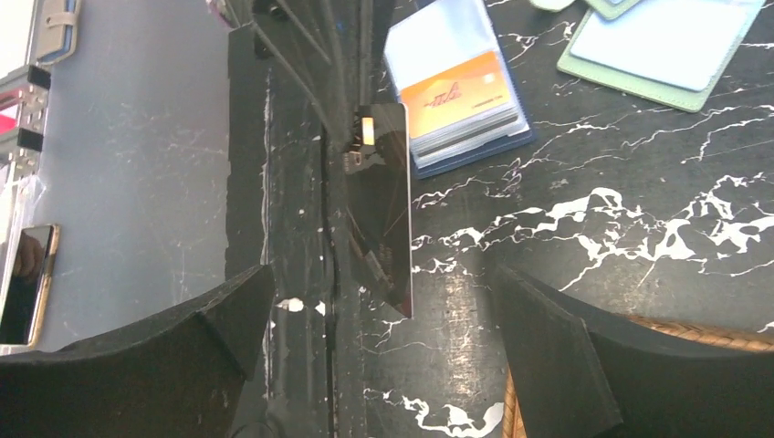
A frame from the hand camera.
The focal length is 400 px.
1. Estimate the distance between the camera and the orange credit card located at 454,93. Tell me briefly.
About 32.9cm from the camera.
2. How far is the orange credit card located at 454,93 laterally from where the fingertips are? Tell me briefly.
Around 6.7cm right.
